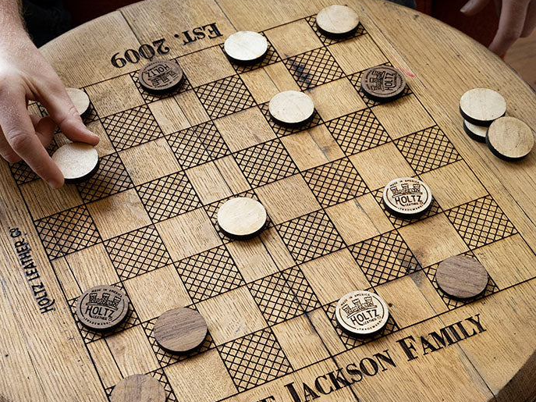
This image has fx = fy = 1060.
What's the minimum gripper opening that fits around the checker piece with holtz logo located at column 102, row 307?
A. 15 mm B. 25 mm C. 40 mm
C

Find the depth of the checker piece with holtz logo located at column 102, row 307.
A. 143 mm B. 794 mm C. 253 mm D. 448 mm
B

